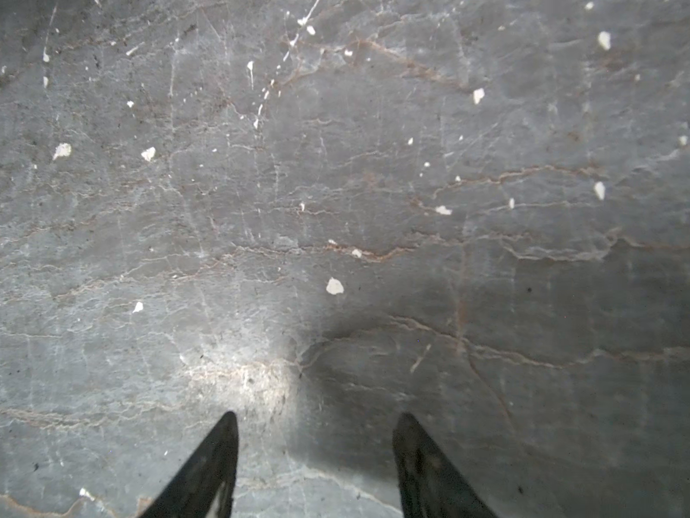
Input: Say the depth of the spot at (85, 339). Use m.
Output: 0.137 meters
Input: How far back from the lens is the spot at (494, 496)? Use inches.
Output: 4.8 inches
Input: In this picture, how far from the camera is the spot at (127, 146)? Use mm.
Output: 139 millimeters
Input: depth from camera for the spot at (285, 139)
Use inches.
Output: 5.3 inches
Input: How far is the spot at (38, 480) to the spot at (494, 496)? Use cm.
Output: 21.9 centimeters
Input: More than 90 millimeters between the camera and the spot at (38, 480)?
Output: yes
